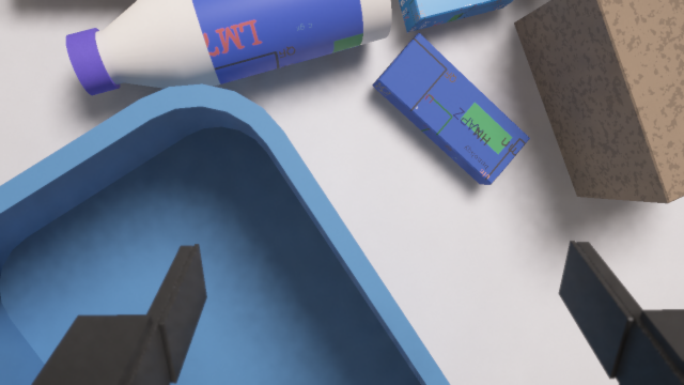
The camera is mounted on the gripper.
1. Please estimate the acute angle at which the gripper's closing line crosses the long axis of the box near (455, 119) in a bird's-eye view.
42 deg
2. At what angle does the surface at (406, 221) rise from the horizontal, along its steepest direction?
0 deg
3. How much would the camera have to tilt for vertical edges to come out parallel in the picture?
82 deg
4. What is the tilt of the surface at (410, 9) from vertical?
1 deg
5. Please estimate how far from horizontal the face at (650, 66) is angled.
0 deg
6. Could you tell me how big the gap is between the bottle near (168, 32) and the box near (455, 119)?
1.2 cm
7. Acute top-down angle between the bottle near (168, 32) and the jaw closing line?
17 deg
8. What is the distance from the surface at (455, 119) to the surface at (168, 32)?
15.6 cm
